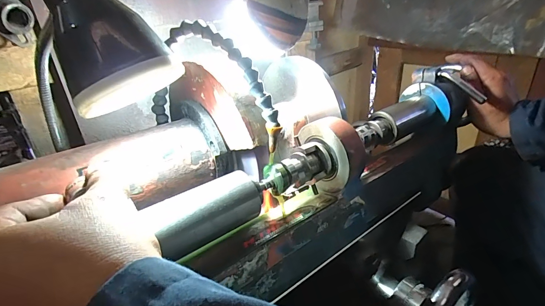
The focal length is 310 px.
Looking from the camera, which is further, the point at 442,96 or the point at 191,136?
the point at 442,96

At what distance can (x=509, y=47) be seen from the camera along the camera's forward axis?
79.3 cm

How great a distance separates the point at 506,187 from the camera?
49.7 centimetres

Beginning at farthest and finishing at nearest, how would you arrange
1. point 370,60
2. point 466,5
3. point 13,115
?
point 370,60 → point 466,5 → point 13,115

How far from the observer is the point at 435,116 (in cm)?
45.0

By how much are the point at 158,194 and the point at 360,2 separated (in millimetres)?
962

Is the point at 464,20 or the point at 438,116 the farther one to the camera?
the point at 464,20

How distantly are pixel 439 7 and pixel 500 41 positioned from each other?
0.637ft

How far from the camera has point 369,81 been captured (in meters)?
1.311

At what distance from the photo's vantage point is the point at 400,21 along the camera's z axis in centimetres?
95.2

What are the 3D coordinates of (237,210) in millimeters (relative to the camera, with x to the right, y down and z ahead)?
(-31, 50, 269)

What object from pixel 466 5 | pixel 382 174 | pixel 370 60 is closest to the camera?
pixel 382 174

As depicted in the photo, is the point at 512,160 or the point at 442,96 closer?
the point at 442,96

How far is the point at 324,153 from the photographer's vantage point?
1.086ft

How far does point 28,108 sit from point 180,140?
33.8 centimetres

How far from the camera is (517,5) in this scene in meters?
0.772

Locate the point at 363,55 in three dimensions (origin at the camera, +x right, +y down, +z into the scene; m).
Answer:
(0.365, -0.388, 1.206)

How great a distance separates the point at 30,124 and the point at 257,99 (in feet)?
1.460

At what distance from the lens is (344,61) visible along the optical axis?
1.160 metres

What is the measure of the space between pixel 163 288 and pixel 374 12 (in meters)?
1.071

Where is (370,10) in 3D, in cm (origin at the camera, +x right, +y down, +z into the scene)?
(32.2, -46.5, 99.1)

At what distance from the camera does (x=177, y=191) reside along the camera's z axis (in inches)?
12.61
